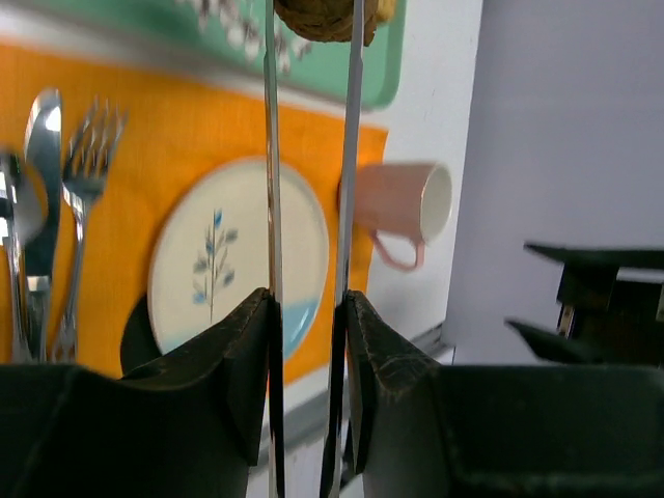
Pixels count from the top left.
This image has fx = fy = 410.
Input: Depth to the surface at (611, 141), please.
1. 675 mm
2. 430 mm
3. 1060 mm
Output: 1. 675 mm
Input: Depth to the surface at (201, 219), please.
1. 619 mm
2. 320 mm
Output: 2. 320 mm
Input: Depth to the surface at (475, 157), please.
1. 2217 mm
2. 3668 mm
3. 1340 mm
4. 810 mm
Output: 4. 810 mm
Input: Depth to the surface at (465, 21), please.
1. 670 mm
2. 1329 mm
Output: 1. 670 mm
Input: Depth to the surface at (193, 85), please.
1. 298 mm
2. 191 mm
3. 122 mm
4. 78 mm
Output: 1. 298 mm
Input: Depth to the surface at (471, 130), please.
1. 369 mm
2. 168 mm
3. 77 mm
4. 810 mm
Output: 4. 810 mm
